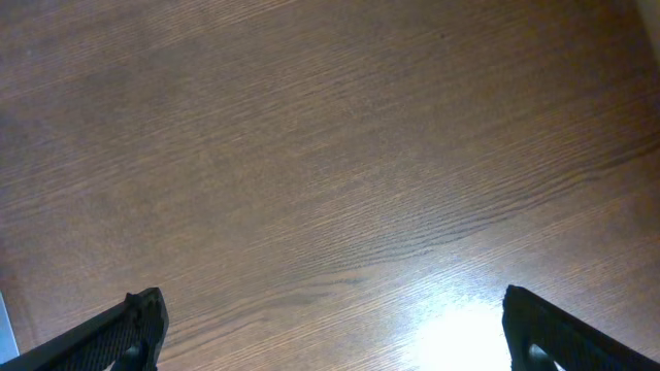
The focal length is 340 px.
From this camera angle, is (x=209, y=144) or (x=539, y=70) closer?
(x=209, y=144)

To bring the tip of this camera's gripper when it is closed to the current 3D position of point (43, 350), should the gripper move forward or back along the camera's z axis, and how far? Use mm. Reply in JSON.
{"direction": "back", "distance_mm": 31}

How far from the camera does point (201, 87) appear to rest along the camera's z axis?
1.039 ft

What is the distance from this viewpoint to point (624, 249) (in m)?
0.34

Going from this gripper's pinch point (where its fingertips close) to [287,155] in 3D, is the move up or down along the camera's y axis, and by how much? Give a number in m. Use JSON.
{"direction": "up", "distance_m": 0.063}

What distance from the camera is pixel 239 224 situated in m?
0.32

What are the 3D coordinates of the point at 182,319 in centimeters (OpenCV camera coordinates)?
(-13.5, 12.7, 31.0)

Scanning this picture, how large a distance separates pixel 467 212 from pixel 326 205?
0.14 m

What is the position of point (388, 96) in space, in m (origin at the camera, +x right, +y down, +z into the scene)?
(0.060, -0.087, 0.330)

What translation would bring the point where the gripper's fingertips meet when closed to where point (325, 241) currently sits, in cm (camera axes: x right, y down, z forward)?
(-0.1, 2.0, 22.7)

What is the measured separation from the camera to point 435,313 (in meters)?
0.33

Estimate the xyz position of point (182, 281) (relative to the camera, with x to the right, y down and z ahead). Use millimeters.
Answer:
(-135, 91, 311)

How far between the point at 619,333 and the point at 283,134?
0.40m

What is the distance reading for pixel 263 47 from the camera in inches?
12.68

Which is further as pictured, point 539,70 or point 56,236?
point 539,70

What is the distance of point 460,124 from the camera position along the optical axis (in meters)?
0.33

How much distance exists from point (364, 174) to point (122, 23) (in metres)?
0.27

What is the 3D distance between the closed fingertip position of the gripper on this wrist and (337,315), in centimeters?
24.4

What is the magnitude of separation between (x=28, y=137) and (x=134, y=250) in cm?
14.2

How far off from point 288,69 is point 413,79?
123mm

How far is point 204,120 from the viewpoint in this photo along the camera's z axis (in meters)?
0.32

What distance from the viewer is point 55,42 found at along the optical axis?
0.31 m

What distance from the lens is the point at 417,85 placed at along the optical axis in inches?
13.07

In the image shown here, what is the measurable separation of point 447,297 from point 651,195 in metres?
0.24

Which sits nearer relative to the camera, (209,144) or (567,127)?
(209,144)
